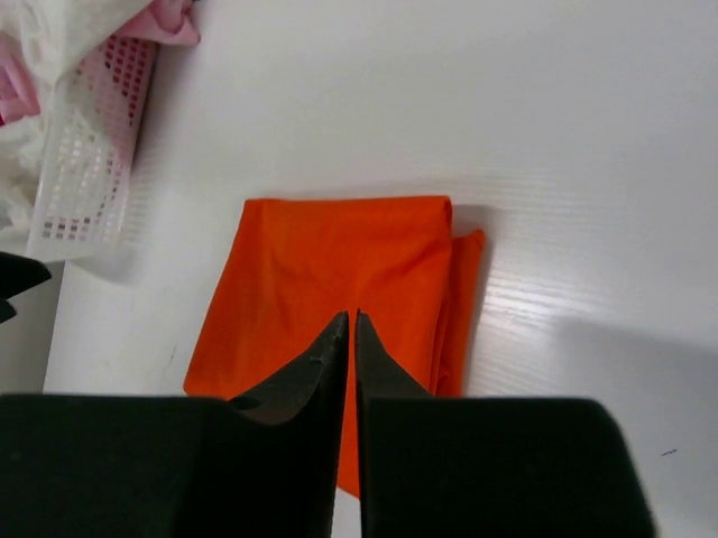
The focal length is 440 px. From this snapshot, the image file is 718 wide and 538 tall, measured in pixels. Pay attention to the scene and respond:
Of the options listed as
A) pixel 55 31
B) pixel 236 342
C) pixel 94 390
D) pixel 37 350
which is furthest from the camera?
pixel 37 350

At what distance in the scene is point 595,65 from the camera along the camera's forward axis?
0.25m

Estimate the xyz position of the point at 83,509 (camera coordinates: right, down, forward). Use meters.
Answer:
(-0.019, 0.016, 0.029)

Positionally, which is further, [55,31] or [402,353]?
[55,31]

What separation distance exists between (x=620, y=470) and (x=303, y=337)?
30.4cm

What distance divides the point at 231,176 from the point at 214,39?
0.17 m

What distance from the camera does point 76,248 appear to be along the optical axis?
20.45 inches

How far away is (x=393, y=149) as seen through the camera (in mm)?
330

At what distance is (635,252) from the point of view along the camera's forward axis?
234 mm

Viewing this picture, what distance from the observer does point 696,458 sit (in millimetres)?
211

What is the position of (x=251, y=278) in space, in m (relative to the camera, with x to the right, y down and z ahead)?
(-0.098, 0.011, 0.367)

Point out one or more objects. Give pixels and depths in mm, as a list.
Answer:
- white perforated basket (85,157): 501 mm

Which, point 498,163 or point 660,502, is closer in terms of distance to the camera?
point 660,502

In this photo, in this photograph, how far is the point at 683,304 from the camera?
0.22m

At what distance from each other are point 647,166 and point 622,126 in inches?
1.09

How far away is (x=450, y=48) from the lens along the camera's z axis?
1.017 feet

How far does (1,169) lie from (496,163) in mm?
652

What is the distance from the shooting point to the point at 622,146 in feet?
0.79
